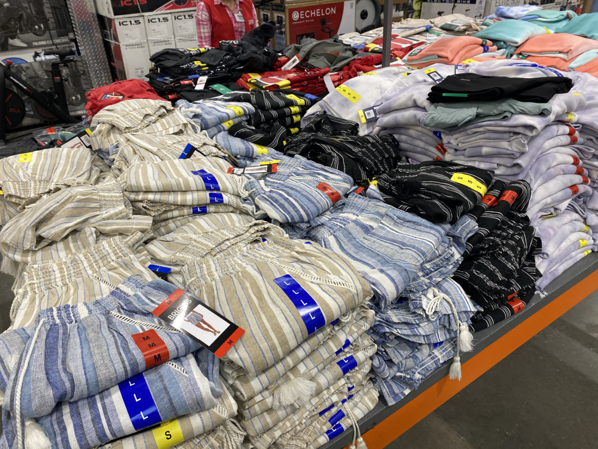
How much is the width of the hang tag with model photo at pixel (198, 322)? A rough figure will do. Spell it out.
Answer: Fifty-two millimetres.
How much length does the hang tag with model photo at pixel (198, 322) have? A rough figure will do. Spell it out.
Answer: One hundred twenty-eight millimetres.
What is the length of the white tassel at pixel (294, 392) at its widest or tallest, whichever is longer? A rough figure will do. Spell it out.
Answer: Seventy-six millimetres.
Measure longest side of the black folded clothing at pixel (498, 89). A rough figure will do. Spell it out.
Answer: Three hundred thirty-six millimetres.
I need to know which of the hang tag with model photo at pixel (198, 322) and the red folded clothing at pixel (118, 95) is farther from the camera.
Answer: The red folded clothing.
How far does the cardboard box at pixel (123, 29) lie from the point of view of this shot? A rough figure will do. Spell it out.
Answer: Three thousand three hundred eighty-three millimetres.
